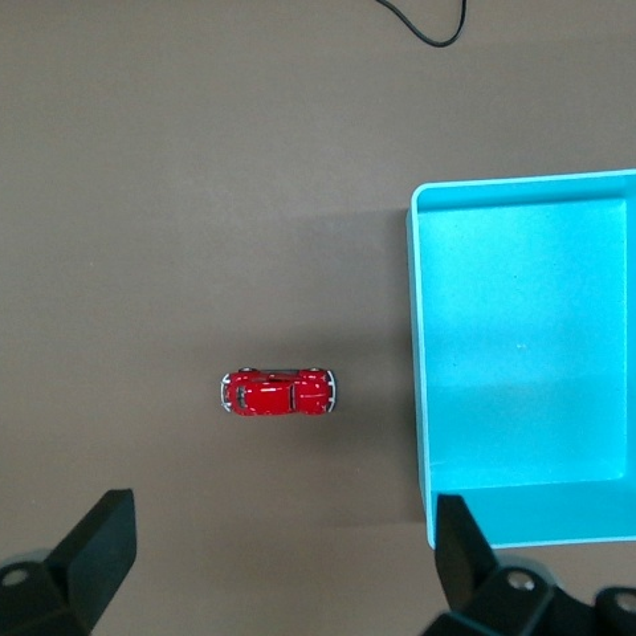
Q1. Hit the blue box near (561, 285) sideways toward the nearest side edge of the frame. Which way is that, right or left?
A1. right

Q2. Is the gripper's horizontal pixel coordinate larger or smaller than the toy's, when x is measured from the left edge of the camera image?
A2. larger

